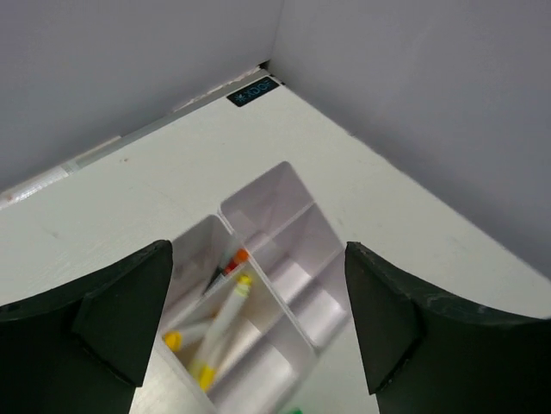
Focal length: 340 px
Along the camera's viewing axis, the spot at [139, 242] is 404 mm out.
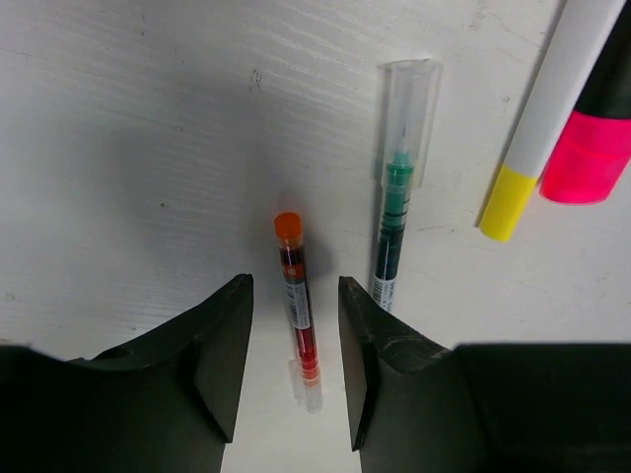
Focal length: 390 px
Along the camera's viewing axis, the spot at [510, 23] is 108 mm out.
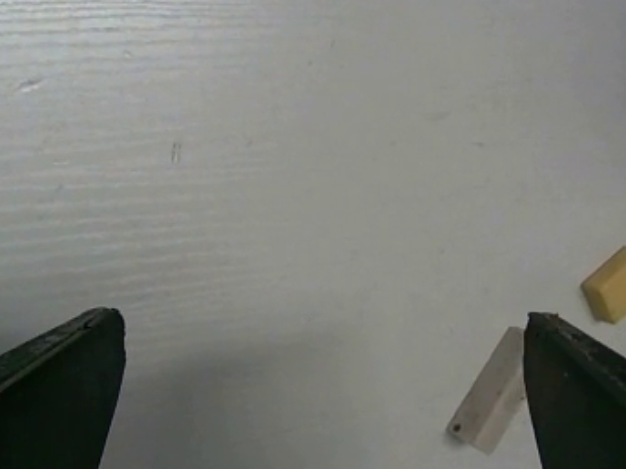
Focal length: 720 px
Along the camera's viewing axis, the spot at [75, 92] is 227 mm out.
